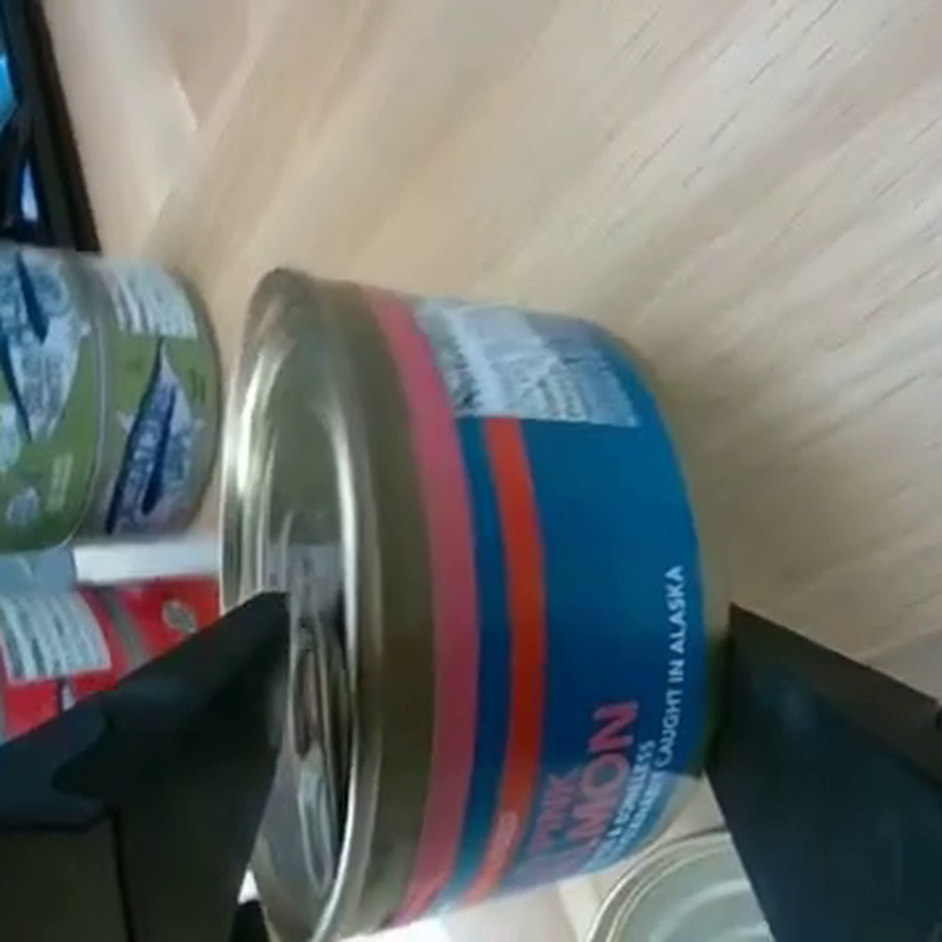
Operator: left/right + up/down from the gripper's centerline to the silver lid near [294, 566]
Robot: 2.6 cm to the left and 0.8 cm up to line up with the silver lid near [294, 566].
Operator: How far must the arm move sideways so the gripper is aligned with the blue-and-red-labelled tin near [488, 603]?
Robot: 0.3 cm to the left, more or less.
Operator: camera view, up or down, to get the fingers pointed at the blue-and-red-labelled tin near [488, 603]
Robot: Direction: up.
